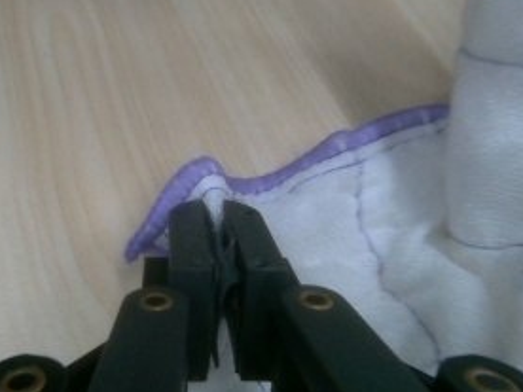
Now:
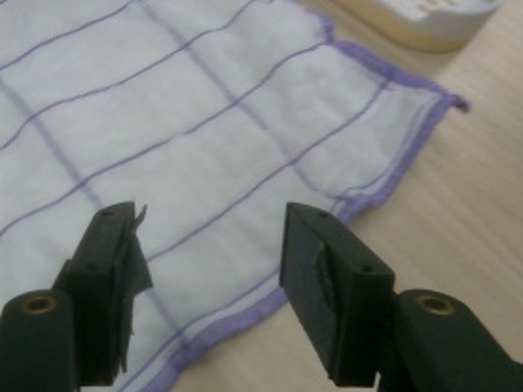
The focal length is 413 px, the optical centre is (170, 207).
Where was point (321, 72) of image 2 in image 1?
out of view
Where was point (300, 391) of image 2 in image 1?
out of view
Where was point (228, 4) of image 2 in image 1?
out of view
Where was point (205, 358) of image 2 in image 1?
out of view
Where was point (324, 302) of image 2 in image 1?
on the gripper
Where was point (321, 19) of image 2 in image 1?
out of view
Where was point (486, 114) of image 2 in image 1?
out of view
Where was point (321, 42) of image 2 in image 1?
out of view
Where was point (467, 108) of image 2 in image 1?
out of view
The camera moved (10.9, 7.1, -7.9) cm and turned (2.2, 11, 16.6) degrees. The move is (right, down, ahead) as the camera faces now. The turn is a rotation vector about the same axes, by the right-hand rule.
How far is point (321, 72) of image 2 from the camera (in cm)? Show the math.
In image 1: out of view, so can't triangulate
Depth by eye ≈ 22.0 cm
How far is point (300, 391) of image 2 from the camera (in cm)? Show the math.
In image 1: out of view, so can't triangulate
Depth by eye ≈ 15.1 cm
